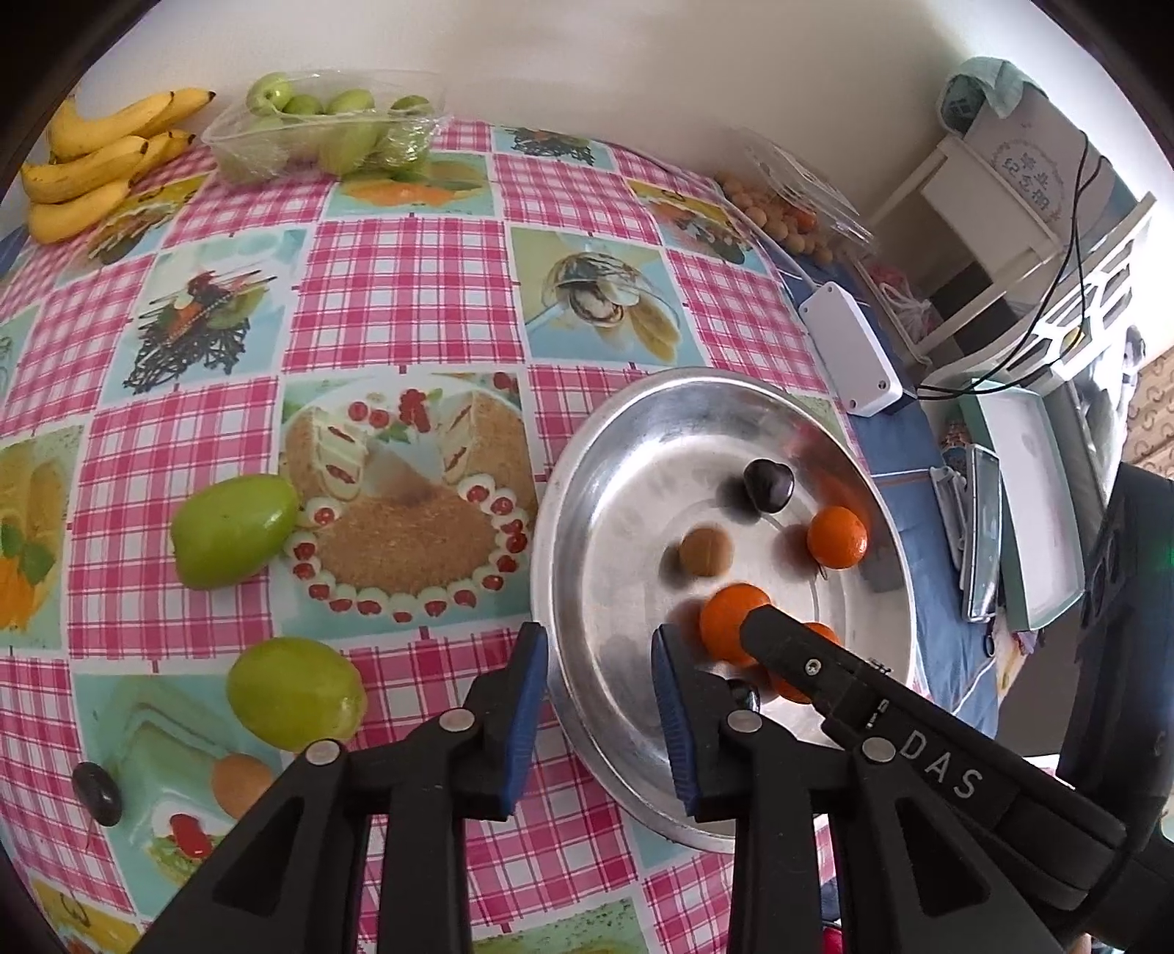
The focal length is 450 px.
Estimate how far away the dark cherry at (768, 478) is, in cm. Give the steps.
Physical span ≈ 2.8 cm
Endpoints: (768, 460), (768, 513)
Span in pixels = 513 - 460 = 53 px
Depth = focal length × physical span / span in pixels = 450 × 2.8 / 53 = 23.8 cm
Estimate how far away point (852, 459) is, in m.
0.243
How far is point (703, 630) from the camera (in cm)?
18.5
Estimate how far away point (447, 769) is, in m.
0.062
